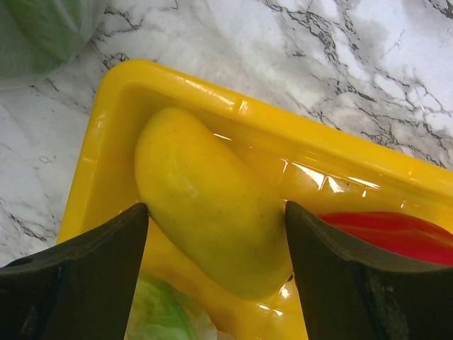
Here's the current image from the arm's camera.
the red pepper horizontal side vs hand: right
measured depth of the red pepper (mm): 137
distance, fingertips to the yellow fruit (mm): 22
